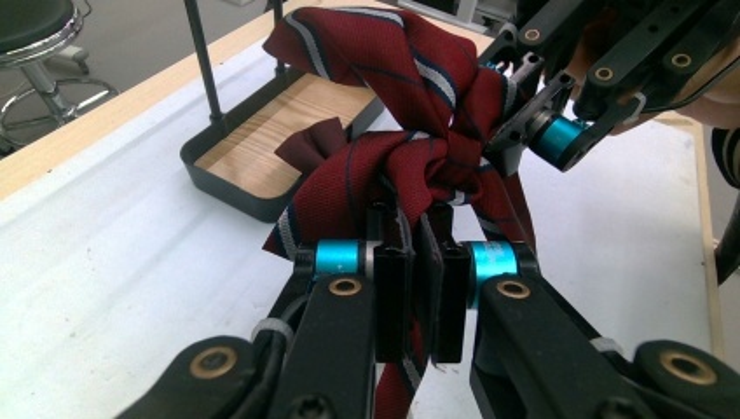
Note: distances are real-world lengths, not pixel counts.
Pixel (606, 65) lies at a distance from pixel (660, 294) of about 24 centimeters.
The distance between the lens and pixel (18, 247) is 26 centimeters.
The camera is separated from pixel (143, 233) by 28 centimeters.
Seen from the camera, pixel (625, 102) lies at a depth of 13 centimeters.
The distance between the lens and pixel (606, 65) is 13 centimeters.
